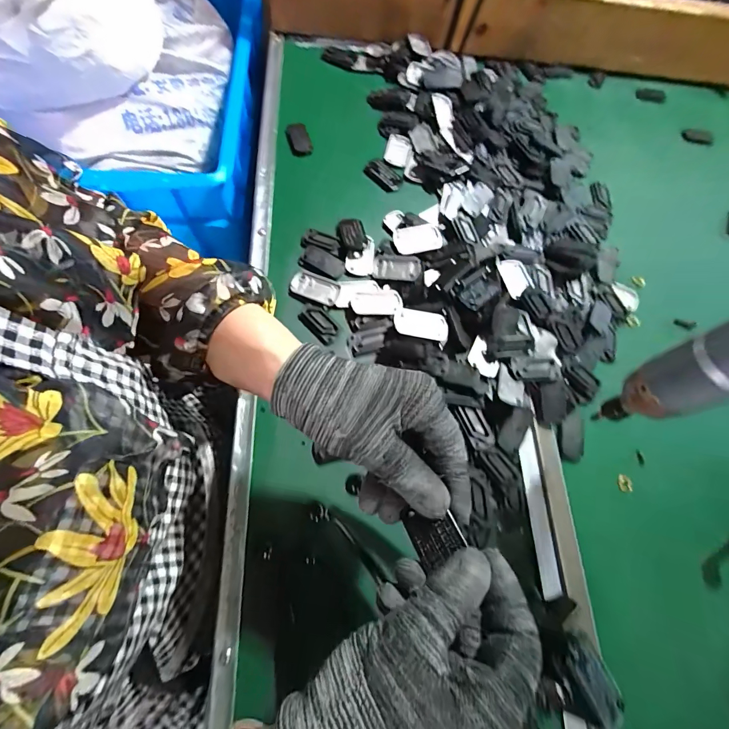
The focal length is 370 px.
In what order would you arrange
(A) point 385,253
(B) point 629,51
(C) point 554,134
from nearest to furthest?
(A) point 385,253 → (C) point 554,134 → (B) point 629,51

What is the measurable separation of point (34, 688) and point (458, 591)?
176 mm

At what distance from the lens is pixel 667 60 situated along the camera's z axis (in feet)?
1.890

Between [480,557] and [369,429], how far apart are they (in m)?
0.087

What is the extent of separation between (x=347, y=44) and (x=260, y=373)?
22.55 inches

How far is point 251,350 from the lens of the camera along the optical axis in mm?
215

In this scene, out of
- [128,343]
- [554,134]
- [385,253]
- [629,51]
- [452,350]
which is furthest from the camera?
[629,51]

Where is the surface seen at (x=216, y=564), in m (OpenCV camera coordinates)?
(-0.137, 0.185, 0.340)

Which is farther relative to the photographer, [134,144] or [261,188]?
[134,144]

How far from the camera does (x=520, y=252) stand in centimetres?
41.3

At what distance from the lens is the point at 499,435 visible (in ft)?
1.133

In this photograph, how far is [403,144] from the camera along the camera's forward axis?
0.482 meters

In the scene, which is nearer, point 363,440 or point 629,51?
point 363,440

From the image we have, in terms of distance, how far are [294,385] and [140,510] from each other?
0.344 ft

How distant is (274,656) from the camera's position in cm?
27.3

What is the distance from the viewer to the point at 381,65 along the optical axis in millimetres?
522

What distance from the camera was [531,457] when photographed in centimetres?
35.1

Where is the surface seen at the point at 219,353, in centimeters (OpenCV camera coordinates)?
(-9.1, -0.7, 23.1)

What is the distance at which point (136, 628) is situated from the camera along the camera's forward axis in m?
0.215

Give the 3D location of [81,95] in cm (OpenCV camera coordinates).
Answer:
(-34.7, -33.0, 44.9)

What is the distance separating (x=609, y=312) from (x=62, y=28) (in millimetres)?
663
